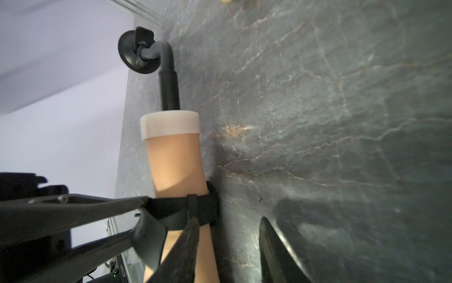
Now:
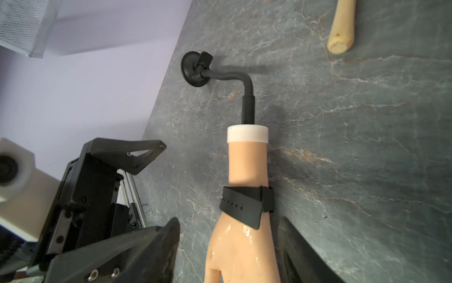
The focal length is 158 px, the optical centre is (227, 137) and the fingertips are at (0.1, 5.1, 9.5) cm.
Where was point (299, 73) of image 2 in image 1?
[211, 44]
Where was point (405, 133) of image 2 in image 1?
[312, 56]
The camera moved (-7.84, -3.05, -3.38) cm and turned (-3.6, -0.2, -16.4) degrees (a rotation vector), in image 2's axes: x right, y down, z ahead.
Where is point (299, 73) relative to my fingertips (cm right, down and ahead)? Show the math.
Same point in image 1: (211, 44)
Lens distortion: small
Without the rotation = (211, 44) rotated by (3.6, 0.2, 16.4) degrees = (240, 30)
Disparity in x = 240 - 299 = -59 px
Pixels from centre = 240 - 227 = 13 px
Depth = (focal length · move right - pixels from centre · move ahead) / disparity = (158 · (-7.84) - 13 · (-3.38)) / (-59) = (-1238.72 - (-43.94)) / (-59) = -1194.78 / (-59) = 20.3 cm
Right of the camera ≈ 9.2 cm
Down from the camera ≈ -7.7 cm
From the fingertips = (right, down, depth) - fingertips = (9.2, -7.7, 20.3) - (0.1, 5.1, 9.5) = (9.1, -12.8, 10.8) cm
Between the fingers? no
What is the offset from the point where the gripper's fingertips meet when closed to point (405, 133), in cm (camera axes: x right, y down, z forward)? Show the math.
Same point in image 1: (312, 56)
Lens distortion: small
Without the rotation = (312, 56) rotated by (3.6, 0.2, 16.4) degrees = (337, 72)
Disparity in x = 337 - 405 = -68 px
Pixels from centre = 337 - 227 = 110 px
Depth = (focal length · move right - pixels from centre · move ahead) / disparity = (158 · (-7.84) - 110 · (-3.38)) / (-68) = (-1238.72 - (-371.8)) / (-68) = -866.92 / (-68) = 12.7 cm
Right of the camera = (x - centre x) · depth / focal length = (405 - 227) · 12.7 / 158 = 14.3 cm
Down from the camera = (y - centre y) · depth / focal length = (133 - 137) · 12.7 / 158 = -0.3 cm
From the fingertips = (right, down, depth) - fingertips = (14.3, -0.3, 12.7) - (0.1, 5.1, 9.5) = (14.2, -5.4, 3.2) cm
Between the fingers? no
